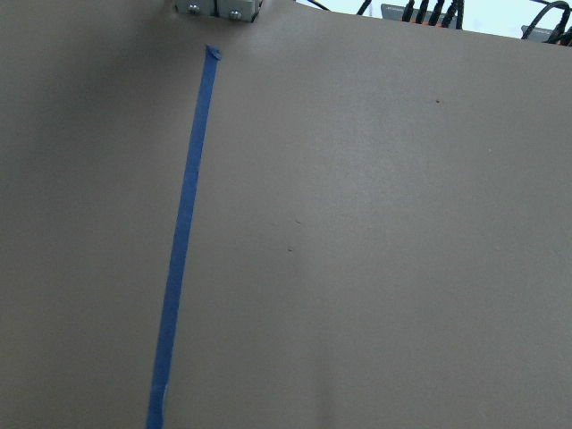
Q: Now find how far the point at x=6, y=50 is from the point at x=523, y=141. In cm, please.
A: 41.2 centimetres.
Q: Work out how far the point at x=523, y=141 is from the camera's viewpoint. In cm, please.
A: 33.9 centimetres.
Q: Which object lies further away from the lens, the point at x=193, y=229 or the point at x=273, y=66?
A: The point at x=273, y=66.
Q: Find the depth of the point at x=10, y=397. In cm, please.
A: 23.7 centimetres.
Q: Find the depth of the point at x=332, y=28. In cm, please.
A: 35.3 centimetres.
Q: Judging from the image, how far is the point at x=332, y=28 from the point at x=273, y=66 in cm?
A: 6.7 centimetres.
